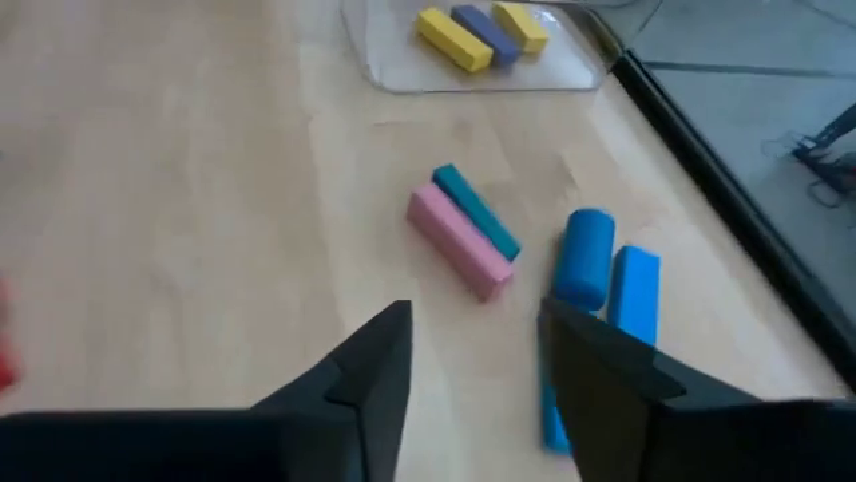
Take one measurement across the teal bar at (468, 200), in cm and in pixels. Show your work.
Actual span ~ 7.1 cm
Opposite edges: (438, 168), (518, 253)
Apparent span = sqrt((518 - 438)**2 + (253 - 168)**2) = 117 px
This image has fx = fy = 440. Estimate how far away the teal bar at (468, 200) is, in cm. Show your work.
Distance from the camera = focal length * actual span / apparent span = 440 * 7.1 / 117 = 26.7 cm
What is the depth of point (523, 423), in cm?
21.6
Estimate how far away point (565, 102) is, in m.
0.385
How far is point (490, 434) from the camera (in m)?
0.210
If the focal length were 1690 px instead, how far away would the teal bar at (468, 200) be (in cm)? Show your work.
Distance from the camera = focal length * actual span / apparent span = 1690 * 7.1 / 117 = 102.6 cm
